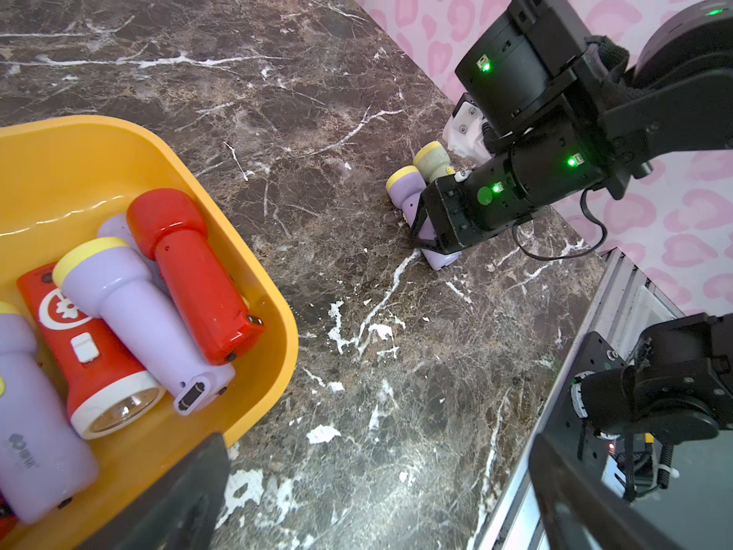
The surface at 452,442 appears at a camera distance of 29.0 cm.
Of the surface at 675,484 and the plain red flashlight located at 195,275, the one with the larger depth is the surface at 675,484.
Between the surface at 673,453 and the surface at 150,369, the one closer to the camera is the surface at 150,369.
